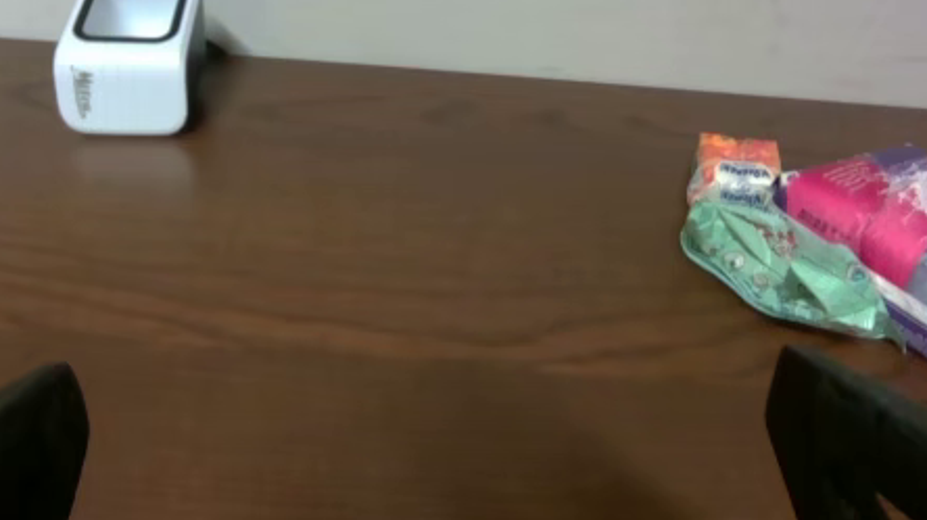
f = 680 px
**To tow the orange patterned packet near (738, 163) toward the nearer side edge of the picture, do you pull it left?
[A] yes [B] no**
B

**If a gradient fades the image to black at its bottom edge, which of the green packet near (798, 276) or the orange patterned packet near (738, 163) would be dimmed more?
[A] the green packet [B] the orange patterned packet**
A

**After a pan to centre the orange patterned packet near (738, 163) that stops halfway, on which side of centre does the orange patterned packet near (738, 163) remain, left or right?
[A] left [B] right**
B

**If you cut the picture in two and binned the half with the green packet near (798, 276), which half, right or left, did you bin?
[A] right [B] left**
A

